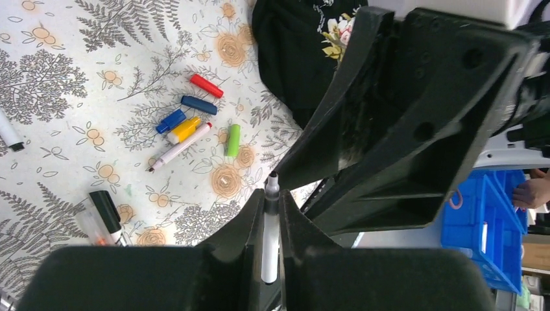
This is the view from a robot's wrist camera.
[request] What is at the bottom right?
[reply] It is a blue plastic container, like a crate or basket.
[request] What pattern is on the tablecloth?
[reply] It has fern-like leaves and orange-brown flowers on a white background.
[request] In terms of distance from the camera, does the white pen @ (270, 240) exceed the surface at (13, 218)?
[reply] Nope
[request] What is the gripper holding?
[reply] A white marker with a dark tip
